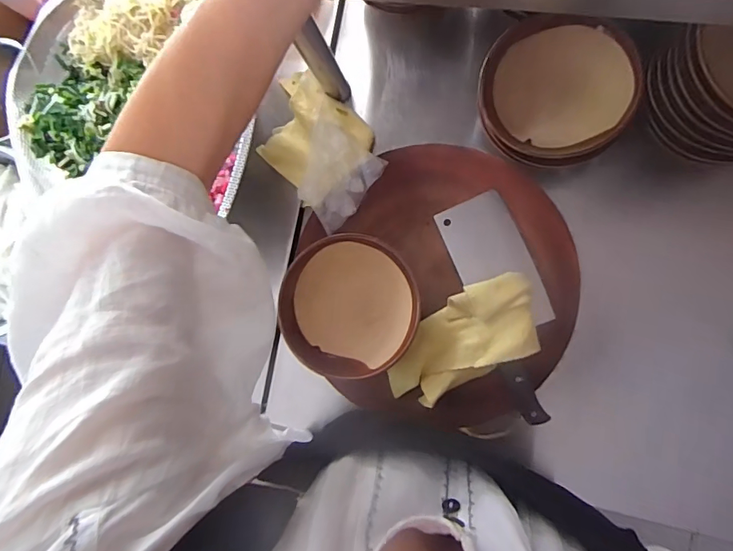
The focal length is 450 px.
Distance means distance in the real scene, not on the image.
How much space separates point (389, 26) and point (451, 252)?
36.5 cm

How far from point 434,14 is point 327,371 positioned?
0.565m

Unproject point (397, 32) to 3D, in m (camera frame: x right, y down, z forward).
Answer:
(0.048, -0.375, 0.695)

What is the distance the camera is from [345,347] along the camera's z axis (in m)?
0.617

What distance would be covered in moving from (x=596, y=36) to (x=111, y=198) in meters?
0.569

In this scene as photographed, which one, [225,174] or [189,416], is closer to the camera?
[189,416]

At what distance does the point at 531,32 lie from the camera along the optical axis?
22.29 inches

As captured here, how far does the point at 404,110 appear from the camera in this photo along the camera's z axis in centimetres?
69.8

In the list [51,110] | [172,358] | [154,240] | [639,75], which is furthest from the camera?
[51,110]

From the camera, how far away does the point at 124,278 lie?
237 mm

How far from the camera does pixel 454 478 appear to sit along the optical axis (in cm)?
29.1

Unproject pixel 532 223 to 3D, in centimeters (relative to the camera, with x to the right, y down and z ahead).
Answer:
(22.2, -6.9, 60.1)

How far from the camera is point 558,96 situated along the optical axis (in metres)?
0.585

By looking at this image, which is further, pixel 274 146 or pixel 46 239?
pixel 274 146

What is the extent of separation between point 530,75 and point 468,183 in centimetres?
15.6

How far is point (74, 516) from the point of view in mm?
164

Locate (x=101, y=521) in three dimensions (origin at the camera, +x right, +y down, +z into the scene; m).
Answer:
(-0.096, 0.089, 0.163)

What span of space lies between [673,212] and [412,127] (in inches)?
16.34

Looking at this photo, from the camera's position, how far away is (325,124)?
659 millimetres

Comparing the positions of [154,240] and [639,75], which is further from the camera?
[639,75]

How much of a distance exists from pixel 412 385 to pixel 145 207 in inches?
17.42

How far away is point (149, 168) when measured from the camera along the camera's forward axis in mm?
280

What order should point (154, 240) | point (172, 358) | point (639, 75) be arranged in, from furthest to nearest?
point (639, 75), point (154, 240), point (172, 358)
